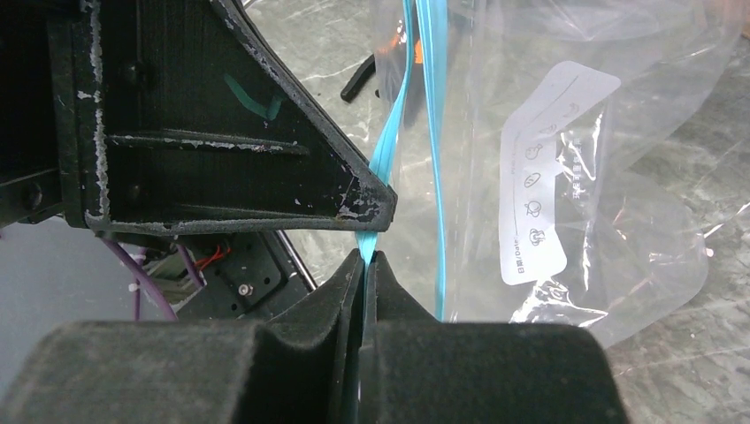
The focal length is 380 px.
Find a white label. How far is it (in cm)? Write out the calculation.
Position in the image: (574, 87)
Edges: (508, 284), (574, 62)
Span in the image = √((574 - 508)² + (284 - 62)²) = 232 px
Physical span ≈ 19.8 cm
Distance = focal length × physical span / span in the image = 380 × 19.8 / 232 = 32.4 cm
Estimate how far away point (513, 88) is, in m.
0.339
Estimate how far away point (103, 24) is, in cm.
8.6
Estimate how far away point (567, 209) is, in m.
0.295
